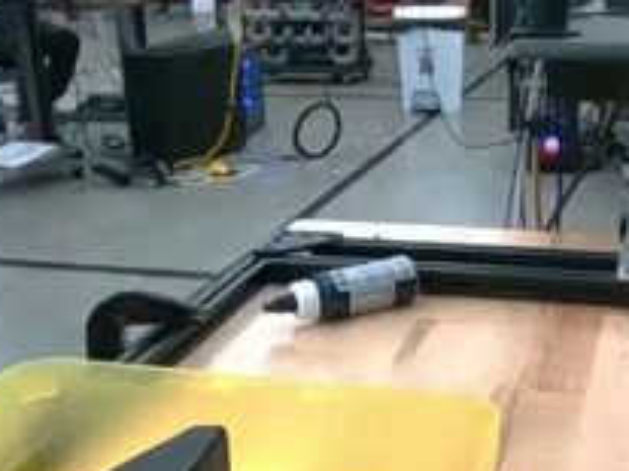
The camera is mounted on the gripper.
What's farther from the viewpoint: the surface at (41, 369) or the surface at (317, 202)?
A) the surface at (41, 369)
B) the surface at (317, 202)
B) the surface at (317, 202)
What's farther from the viewpoint: the surface at (135, 420) or the surface at (165, 47)?
A) the surface at (165, 47)
B) the surface at (135, 420)
A) the surface at (165, 47)
In this picture, how far from the camera is the surface at (475, 41)?
A) 5.6 m
B) 10.7 m
A) 5.6 m
Range to the surface at (180, 1)?
A) 5.2 m
B) 1.4 m
C) 0.7 m
D) 2.7 m
A) 5.2 m
distance from camera to the surface at (7, 150)?
A) 8.6 m
B) 25.5 m
C) 14.8 m
D) 5.0 m
D) 5.0 m
